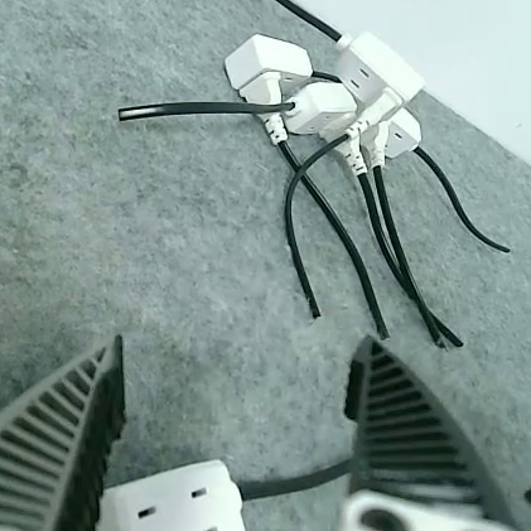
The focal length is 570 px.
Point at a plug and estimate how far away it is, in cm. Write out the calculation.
Position in the image: (368, 66)
Endpoints: (338, 40), (404, 103)
Size in pixels = √((404 − 338)² + (103 − 40)²) = 91 px
Actual size ≈ 5.6 cm
Distance = focal length × actual size ÷ size in pixels = 570 × 5.6 ÷ 91 = 35.1 cm
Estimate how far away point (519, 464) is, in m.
0.340
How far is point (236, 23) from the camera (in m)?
0.385
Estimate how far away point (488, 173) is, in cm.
54.4
